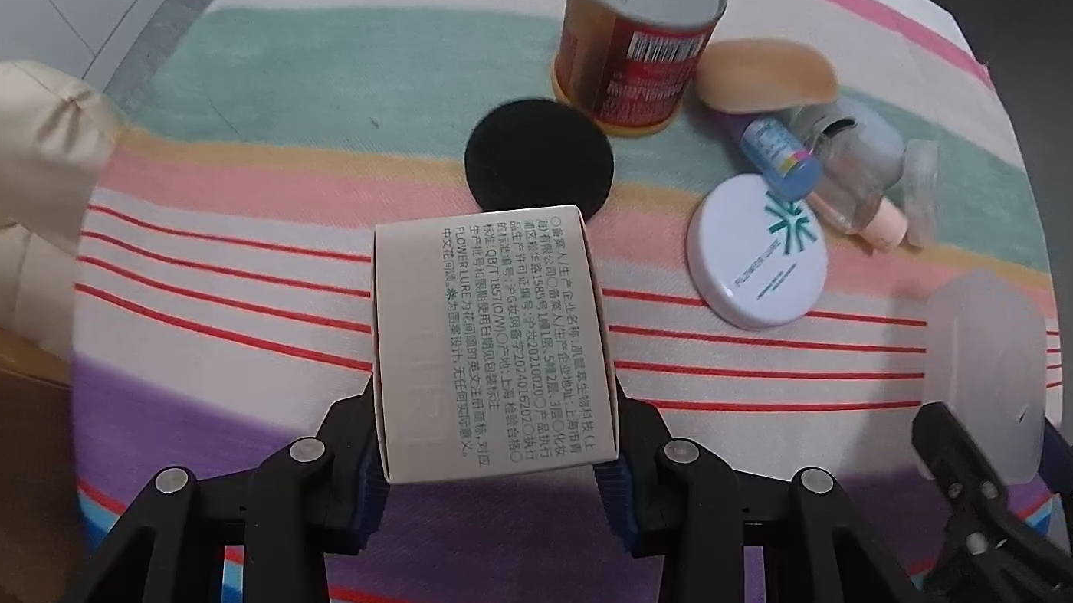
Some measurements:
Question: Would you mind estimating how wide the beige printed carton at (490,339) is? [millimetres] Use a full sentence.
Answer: A gripper closing on the beige printed carton at (490,339) needs an opening of about 42 millimeters.

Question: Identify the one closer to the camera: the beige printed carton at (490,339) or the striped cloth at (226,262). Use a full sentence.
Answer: Between the beige printed carton at (490,339) and the striped cloth at (226,262), the one more in the foreground is the beige printed carton.

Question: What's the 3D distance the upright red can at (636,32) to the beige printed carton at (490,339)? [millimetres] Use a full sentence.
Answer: From the upright red can at (636,32) to the beige printed carton at (490,339) it is 105 millimeters.

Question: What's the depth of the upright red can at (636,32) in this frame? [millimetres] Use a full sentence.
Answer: The upright red can at (636,32) sits 130 millimeters from the camera.

